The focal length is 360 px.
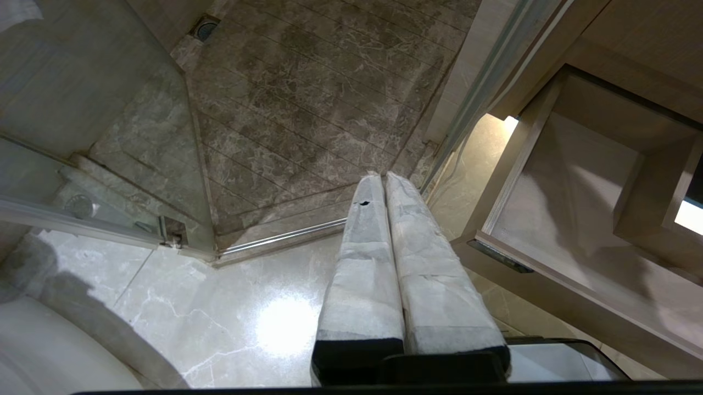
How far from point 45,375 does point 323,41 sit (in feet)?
3.17

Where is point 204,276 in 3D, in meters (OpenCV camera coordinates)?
(-0.351, 0.181, 0.866)

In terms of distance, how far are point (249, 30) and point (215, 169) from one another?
412 millimetres

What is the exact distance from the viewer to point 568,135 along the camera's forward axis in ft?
2.35

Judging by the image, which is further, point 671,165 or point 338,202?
point 338,202

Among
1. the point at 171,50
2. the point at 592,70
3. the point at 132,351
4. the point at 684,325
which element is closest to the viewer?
the point at 592,70

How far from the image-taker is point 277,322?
84.3 cm

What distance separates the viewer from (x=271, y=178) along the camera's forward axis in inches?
35.77

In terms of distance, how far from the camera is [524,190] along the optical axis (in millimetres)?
695

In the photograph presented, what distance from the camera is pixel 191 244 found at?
70.2 cm

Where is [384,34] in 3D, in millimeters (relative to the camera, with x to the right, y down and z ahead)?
(95, -469, 1004)

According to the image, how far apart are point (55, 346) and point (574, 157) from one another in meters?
1.12

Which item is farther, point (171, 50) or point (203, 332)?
point (171, 50)

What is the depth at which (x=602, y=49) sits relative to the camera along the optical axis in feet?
1.74

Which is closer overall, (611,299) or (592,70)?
(592,70)

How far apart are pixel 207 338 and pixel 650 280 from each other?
0.93m

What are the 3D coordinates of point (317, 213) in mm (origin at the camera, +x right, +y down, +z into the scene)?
(-80, 28, 888)

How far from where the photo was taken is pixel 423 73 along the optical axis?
0.98 m

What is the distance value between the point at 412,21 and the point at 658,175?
70.7 cm

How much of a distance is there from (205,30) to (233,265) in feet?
2.17

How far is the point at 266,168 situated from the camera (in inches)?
35.97

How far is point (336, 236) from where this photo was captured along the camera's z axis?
34.97 inches

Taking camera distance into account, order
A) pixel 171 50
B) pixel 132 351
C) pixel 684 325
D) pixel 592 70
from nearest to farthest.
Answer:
pixel 592 70 < pixel 684 325 < pixel 132 351 < pixel 171 50
